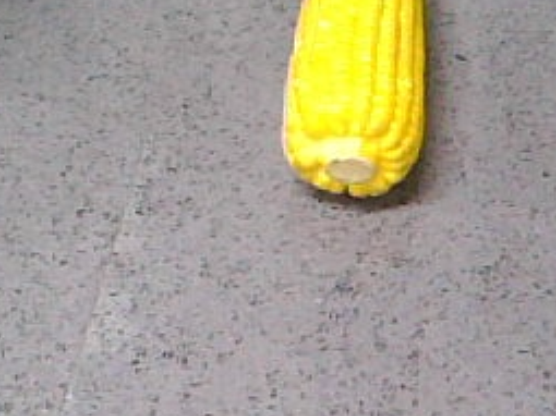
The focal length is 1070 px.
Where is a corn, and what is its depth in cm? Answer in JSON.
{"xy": [354, 99], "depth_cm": 37.5}
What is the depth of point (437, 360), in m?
0.347
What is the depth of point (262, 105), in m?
0.440
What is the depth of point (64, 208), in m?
0.403
